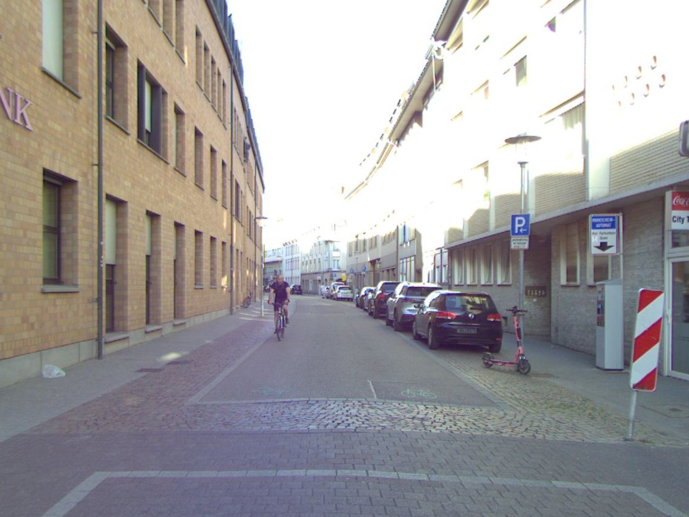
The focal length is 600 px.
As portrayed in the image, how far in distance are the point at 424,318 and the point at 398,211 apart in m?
27.7

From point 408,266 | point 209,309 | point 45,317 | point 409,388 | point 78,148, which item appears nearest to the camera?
point 409,388

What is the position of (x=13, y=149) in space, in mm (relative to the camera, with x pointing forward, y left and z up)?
(9356, 5368, 1696)

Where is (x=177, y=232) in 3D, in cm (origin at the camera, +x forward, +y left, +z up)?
(2066, 586, 87)

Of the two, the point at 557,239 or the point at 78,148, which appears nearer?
the point at 78,148

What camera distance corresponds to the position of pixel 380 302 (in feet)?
89.7

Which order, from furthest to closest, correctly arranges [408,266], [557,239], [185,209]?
[408,266], [185,209], [557,239]

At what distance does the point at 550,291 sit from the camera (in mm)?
17026

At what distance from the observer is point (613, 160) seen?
1239cm

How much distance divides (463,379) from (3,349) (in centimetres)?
728

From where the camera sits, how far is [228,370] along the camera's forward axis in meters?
10.1

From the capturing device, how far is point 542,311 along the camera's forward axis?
19637 millimetres

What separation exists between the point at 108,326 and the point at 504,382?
9632mm

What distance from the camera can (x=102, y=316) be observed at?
13247mm

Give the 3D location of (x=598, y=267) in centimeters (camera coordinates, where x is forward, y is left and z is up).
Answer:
(1409, -560, -23)

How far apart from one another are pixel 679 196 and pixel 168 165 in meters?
14.2

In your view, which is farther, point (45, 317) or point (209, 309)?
point (209, 309)

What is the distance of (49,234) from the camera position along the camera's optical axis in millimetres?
11693

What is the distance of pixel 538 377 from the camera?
10.7 meters

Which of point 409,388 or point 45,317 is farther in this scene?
point 45,317

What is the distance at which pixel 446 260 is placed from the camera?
27.8 m

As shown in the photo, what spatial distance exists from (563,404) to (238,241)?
30.8 meters

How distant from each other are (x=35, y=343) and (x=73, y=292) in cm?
174
